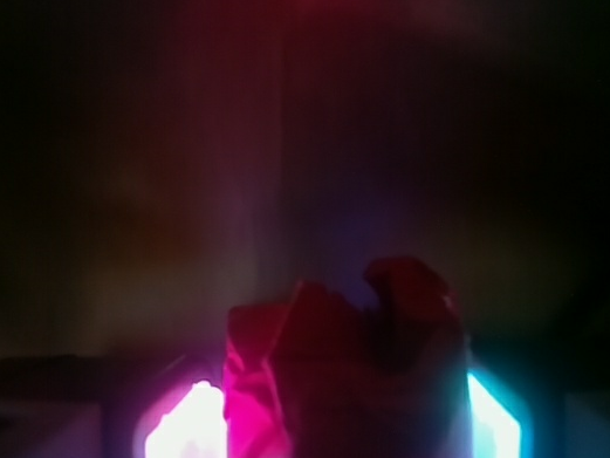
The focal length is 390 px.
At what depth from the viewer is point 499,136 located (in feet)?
0.30

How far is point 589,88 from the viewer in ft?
0.30

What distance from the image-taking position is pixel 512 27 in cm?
9.3

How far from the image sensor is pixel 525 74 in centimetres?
9.3

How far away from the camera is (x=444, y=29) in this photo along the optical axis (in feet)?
0.31

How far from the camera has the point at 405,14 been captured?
0.09 m

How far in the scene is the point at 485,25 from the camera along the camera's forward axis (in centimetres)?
9.3

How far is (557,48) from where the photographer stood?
93 millimetres

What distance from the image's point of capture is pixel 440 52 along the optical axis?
0.306 feet
